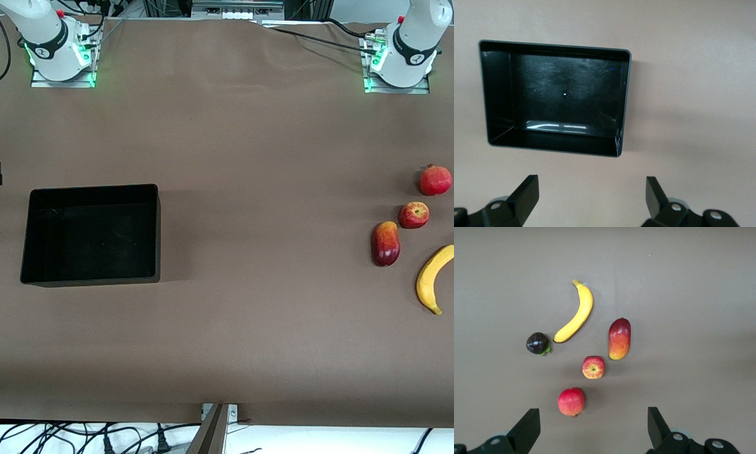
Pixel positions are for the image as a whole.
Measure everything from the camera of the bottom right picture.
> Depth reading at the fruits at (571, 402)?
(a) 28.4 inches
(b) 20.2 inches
b
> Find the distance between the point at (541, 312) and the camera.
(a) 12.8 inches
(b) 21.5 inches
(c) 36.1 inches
b
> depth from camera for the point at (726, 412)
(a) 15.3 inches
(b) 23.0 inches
b
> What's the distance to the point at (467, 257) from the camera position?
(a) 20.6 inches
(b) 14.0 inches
a
